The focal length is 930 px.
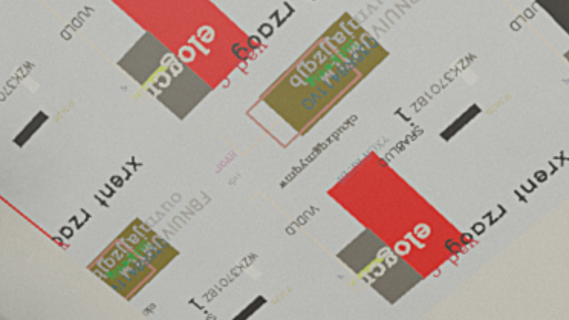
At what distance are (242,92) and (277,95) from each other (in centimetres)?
1.4

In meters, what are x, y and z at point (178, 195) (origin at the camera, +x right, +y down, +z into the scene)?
(-0.045, 0.015, 0.387)

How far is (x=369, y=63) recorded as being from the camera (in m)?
0.365

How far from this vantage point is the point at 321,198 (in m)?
0.388

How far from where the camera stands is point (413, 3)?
1.166ft

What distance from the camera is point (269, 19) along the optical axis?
35.7 centimetres

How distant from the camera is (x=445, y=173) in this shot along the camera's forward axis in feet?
1.258

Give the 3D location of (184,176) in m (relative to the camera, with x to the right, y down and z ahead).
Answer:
(-0.042, 0.007, 0.384)

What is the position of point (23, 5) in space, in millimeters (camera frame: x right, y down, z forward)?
(-101, -60, 355)

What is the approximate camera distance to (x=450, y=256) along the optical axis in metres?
0.399

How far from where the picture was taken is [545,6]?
0.359 meters

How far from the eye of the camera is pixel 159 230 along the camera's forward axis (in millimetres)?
394

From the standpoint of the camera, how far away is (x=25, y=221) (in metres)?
0.392
